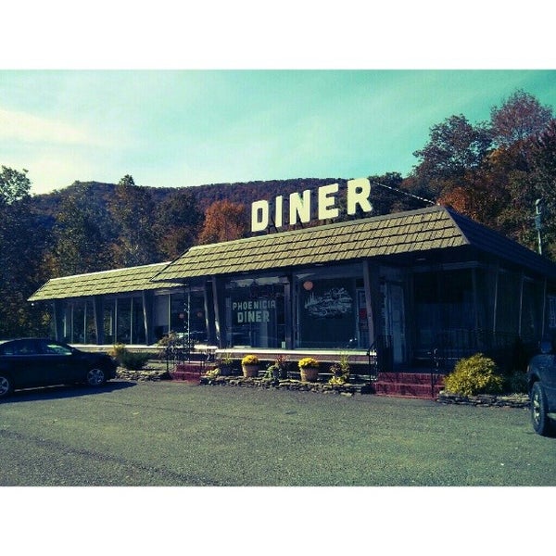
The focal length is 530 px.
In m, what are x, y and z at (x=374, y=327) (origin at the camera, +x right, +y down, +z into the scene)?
(2.61, 1.34, 14.28)

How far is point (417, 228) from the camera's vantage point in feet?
44.8

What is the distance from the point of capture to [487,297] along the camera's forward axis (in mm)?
14891

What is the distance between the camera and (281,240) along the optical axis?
56.5ft

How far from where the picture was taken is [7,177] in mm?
44812

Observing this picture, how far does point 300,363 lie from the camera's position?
14711 mm

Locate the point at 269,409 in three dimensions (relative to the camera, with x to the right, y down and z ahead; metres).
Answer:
(-0.19, 2.79, 11.29)

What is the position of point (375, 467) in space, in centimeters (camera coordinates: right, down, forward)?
(122, 236, 660)

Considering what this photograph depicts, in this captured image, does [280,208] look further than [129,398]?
Yes

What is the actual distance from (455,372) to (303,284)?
22.2 feet

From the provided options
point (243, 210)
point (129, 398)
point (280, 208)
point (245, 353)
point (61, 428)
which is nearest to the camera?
point (61, 428)

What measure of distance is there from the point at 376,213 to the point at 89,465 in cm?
5010

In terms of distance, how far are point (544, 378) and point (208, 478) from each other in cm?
532

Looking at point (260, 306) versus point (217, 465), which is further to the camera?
point (260, 306)

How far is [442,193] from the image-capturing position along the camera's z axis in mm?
51281

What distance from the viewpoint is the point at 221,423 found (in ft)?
32.0

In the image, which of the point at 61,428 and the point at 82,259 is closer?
the point at 61,428

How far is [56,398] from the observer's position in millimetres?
13844

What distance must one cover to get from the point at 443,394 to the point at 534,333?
30.7 ft

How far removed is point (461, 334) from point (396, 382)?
3082mm

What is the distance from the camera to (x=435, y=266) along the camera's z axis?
15820 mm

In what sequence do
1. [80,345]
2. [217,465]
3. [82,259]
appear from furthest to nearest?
[82,259], [80,345], [217,465]

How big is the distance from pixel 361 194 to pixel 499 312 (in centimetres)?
596
